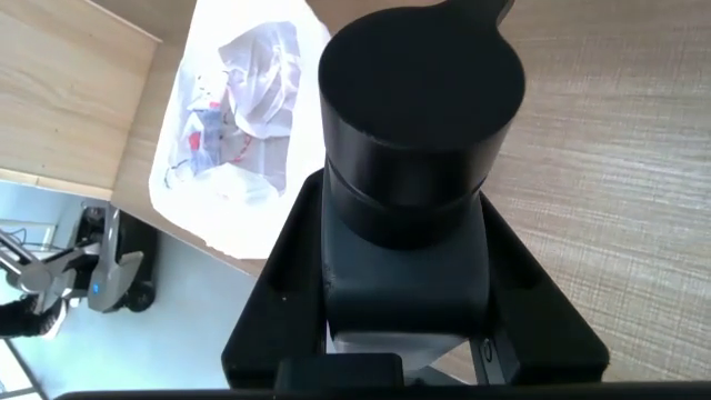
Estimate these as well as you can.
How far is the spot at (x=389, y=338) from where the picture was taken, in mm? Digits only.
89
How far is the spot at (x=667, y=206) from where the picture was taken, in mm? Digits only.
241
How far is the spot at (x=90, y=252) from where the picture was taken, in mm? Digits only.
1670
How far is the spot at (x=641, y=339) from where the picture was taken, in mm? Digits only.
239
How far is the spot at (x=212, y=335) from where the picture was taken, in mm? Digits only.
1439
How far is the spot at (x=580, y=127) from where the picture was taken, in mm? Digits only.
277
